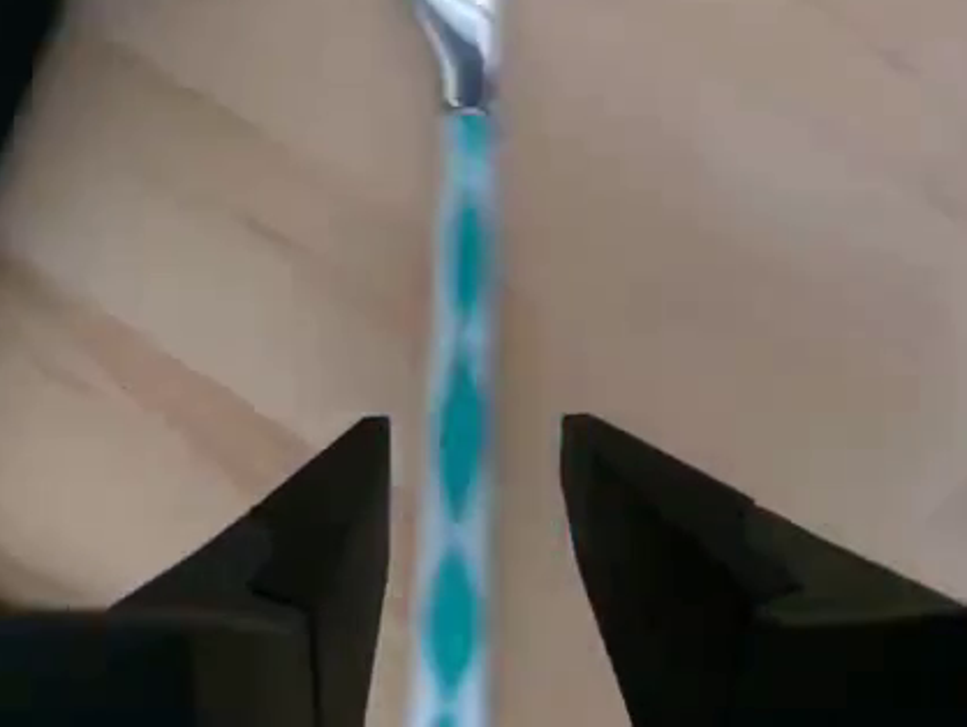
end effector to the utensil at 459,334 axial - 2.6cm
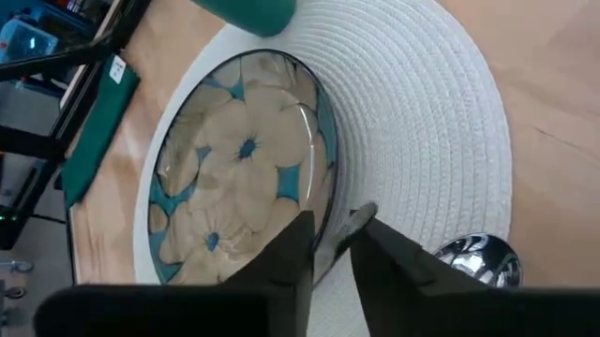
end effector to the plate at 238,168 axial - 14.1cm
